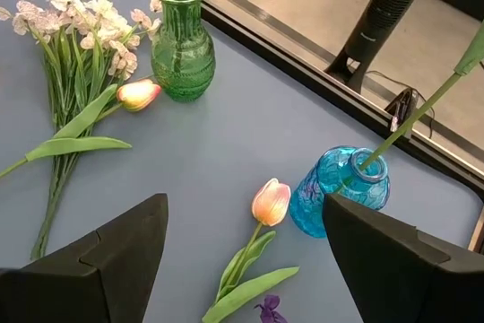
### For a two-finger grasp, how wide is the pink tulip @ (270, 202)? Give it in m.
Probably around 0.035 m.

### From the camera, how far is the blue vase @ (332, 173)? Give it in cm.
Estimated at 23.7 cm.

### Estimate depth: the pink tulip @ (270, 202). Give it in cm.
That's 28.2 cm.

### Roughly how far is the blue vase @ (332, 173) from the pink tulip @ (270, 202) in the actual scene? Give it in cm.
Straight line: 6.9 cm.

